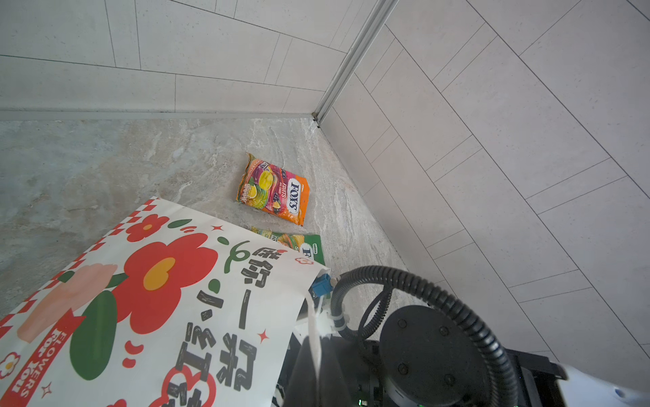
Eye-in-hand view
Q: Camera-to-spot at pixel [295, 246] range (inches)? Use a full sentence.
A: From where the picture was taken, the spot at pixel [295, 246] is about 20.1 inches away.
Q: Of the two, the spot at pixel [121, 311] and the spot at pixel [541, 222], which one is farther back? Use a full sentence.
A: In terms of distance to the camera, between the spot at pixel [121, 311] and the spot at pixel [541, 222] the larger belongs to the spot at pixel [541, 222].
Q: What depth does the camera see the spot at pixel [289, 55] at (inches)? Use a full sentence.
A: The spot at pixel [289, 55] sits 22.9 inches from the camera.
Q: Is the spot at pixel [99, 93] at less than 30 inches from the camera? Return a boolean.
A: true
